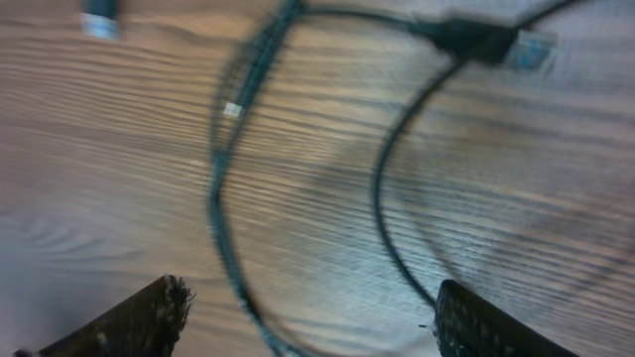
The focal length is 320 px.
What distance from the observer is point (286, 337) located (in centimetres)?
20.9

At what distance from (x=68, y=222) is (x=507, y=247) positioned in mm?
325

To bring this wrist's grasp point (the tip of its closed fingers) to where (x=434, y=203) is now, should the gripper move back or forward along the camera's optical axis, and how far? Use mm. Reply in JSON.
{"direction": "forward", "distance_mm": 55}

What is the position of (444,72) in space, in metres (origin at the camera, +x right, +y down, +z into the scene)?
(0.054, -0.044, 0.134)

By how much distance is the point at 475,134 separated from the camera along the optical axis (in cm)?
13.6

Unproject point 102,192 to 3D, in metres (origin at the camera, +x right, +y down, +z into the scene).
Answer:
(-0.162, 0.012, 0.244)

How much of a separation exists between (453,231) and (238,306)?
150 mm

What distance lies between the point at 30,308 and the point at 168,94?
1.078 ft

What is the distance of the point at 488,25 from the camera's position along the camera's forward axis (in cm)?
12.4

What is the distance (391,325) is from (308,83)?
13.7 centimetres

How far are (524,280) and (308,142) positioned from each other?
0.119 metres

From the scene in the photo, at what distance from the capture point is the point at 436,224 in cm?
15.2

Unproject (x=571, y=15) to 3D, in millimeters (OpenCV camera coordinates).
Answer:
(92, -58, 114)

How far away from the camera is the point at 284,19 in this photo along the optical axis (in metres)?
0.154

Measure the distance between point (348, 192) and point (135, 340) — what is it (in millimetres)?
116

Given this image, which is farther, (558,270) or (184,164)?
(184,164)

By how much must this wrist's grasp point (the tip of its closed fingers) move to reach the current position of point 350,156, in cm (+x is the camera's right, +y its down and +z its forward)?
(1.8, -4.5, 6.5)

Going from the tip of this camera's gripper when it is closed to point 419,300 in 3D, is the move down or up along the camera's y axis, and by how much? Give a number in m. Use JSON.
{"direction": "down", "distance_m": 0.029}

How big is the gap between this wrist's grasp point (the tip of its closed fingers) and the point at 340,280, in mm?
91

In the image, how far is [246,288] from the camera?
211mm

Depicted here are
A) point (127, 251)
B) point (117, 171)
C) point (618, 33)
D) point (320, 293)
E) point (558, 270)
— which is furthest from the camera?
point (127, 251)

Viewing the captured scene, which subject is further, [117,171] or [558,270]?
[117,171]

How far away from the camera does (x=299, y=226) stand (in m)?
0.183

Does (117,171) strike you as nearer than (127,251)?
Yes

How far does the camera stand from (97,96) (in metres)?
0.219

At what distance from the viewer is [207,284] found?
0.225 m

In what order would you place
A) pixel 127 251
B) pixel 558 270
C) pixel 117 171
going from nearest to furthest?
pixel 558 270
pixel 117 171
pixel 127 251
